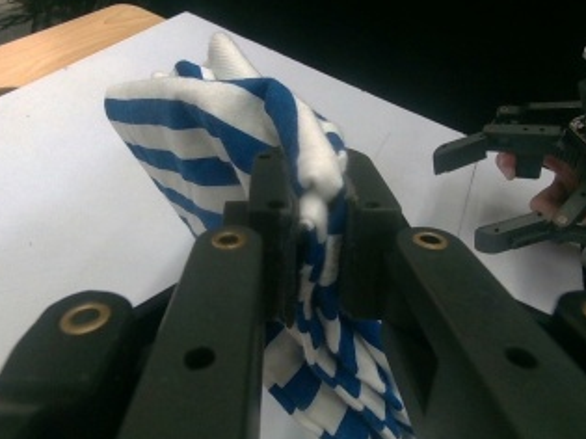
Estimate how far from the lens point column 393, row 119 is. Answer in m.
Its depth is about 0.442 meters.
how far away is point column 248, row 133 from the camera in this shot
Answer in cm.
It's 11.6 centimeters away.
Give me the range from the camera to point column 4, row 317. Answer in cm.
The camera is 21.6 centimeters from point column 4, row 317.
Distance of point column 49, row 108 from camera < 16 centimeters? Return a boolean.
false
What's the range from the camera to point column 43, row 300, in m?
The camera is 0.227 meters from point column 43, row 300.
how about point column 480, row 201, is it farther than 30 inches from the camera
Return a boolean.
false
